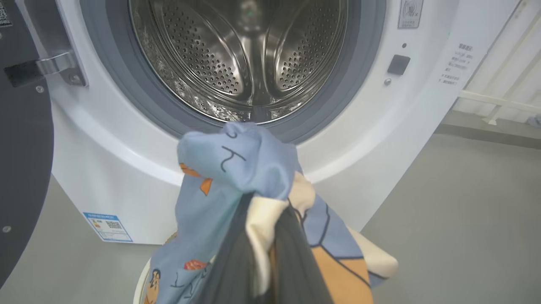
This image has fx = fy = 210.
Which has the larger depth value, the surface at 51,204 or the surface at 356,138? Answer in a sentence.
It would be the surface at 51,204.

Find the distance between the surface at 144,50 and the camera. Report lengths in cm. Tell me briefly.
About 27.8 cm from the camera.

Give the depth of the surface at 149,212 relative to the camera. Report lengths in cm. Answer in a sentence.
I'd say 34.7 cm.

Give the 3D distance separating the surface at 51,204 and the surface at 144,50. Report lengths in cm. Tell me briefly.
Around 48.7 cm.

